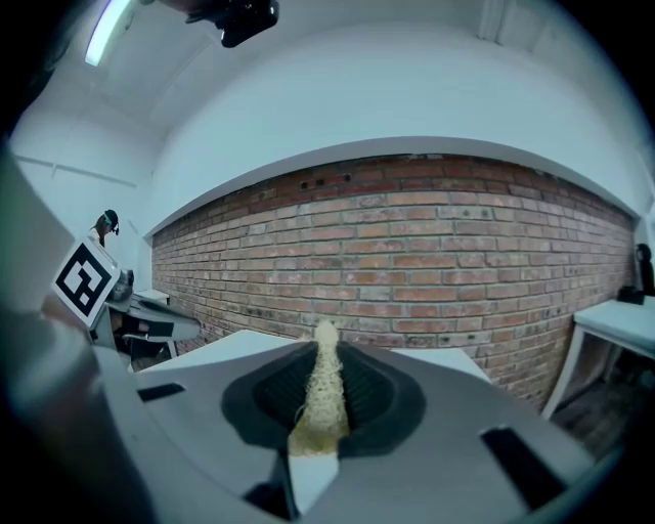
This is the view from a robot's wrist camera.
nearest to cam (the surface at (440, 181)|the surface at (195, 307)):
the surface at (440, 181)
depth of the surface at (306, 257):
0.626 m
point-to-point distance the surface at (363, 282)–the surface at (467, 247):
0.404 m
